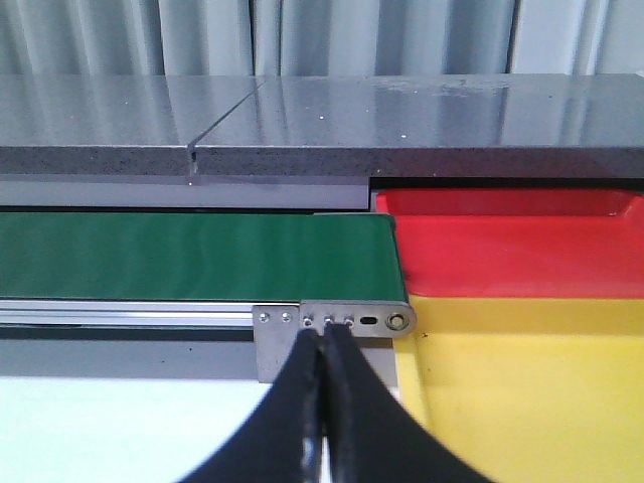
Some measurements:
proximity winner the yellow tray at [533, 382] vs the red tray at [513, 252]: the yellow tray
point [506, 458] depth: 30.6 centimetres
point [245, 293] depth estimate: 35.6 centimetres
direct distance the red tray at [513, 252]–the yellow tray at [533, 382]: 20.8 centimetres
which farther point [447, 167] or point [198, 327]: point [447, 167]
